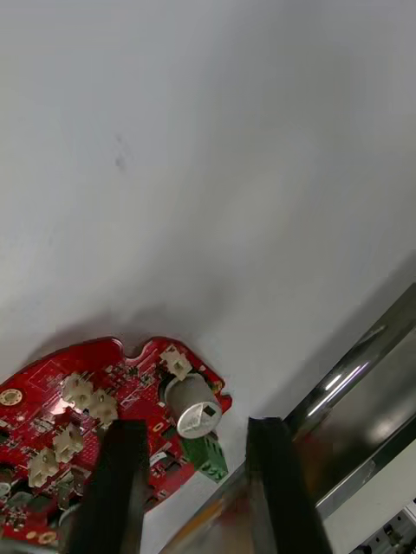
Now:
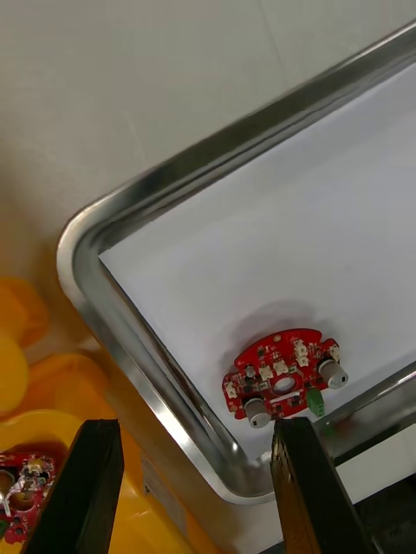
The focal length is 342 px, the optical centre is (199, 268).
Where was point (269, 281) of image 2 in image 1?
out of view
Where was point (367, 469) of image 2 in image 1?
[369, 495]
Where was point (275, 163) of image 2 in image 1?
out of view
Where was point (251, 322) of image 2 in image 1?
out of view
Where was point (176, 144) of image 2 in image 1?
out of view
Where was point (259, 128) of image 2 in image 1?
out of view
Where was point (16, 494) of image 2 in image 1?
out of view
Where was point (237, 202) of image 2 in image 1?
out of view
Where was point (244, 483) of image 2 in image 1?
out of view
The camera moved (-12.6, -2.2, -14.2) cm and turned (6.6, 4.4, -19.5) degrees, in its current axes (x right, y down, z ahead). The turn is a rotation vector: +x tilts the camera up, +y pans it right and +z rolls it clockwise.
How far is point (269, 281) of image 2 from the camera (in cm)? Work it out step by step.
Same point in image 1: out of view, so can't triangulate
Depth ≈ 23.6 cm
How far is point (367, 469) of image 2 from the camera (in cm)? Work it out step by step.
Same point in image 1: (369, 495)
Lens distortion: too large to triangulate
Depth ≈ 31.2 cm
